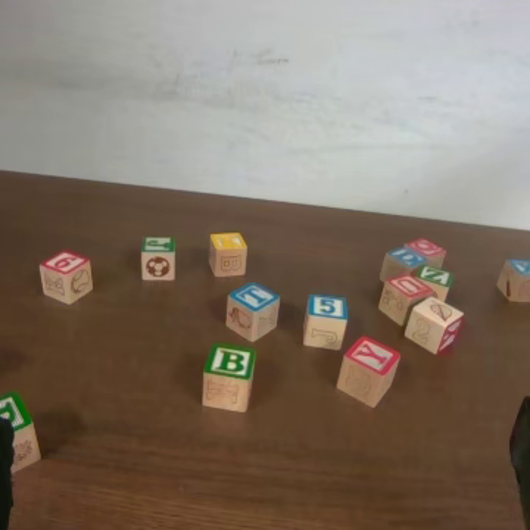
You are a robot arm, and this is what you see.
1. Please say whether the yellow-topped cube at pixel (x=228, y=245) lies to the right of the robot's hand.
no
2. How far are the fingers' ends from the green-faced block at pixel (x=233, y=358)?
22.5 cm
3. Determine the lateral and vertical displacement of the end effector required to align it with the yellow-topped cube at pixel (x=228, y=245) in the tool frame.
1.8 cm left / 10.9 cm down
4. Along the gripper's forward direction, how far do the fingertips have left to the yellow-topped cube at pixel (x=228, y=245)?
34.3 cm
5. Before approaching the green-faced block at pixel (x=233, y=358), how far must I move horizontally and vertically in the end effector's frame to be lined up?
0.9 cm left / 12.3 cm down
